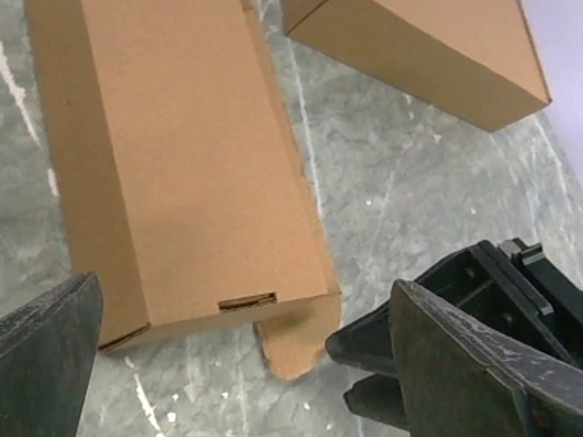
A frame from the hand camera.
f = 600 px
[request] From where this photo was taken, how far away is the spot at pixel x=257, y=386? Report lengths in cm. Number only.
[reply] 29.6
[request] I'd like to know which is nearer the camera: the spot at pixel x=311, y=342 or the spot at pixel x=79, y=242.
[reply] spot at pixel x=79, y=242
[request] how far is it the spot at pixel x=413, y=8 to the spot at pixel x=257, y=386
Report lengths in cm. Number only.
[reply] 28.5
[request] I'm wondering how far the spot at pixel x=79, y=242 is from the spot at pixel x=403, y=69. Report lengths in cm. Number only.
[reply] 30.9
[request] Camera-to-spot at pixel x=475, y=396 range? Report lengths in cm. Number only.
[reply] 9.4
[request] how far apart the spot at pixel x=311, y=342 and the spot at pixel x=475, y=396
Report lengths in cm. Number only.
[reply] 21.0
